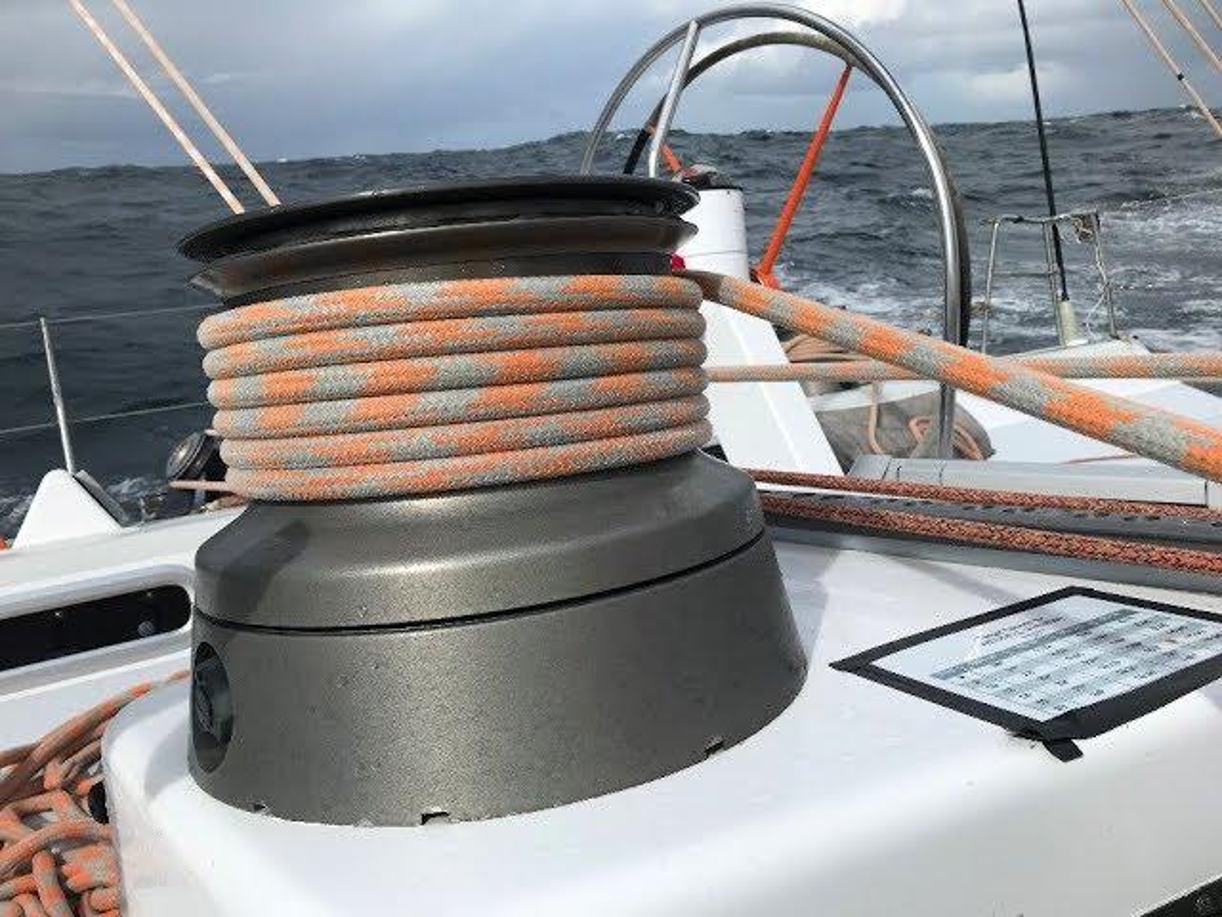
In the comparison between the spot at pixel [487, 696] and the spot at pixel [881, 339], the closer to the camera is the spot at pixel [487, 696].
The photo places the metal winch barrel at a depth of 693 mm.
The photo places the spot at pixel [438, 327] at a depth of 713 mm.
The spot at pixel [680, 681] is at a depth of 715 mm.
